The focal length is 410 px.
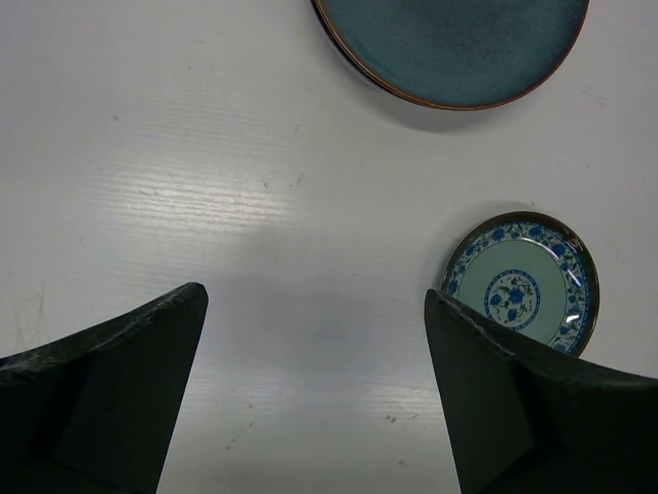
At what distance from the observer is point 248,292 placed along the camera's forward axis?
312 mm

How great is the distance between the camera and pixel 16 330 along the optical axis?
0.932 feet

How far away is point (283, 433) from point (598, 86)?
0.41 meters

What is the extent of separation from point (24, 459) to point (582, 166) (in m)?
0.42

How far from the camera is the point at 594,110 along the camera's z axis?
0.36 meters

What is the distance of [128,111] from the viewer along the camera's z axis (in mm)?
291

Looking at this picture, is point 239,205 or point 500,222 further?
point 500,222

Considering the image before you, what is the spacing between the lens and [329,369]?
12.82 inches

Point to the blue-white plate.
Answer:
(522, 294)

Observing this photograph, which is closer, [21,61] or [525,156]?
[21,61]

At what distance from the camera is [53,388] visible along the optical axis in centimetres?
7.0

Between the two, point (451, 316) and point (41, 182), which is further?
point (41, 182)

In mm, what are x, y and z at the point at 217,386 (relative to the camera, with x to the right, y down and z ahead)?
(-86, 105, 311)

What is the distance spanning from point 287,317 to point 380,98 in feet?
0.62

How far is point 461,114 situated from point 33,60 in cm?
32.2

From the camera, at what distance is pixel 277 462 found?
0.32 meters

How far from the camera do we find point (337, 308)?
1.065 feet

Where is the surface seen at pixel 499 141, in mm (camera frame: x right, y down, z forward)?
(145, -93, 343)

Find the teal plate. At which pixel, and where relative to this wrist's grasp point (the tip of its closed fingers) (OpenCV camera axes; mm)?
(452, 46), offset (100, -171, 153)
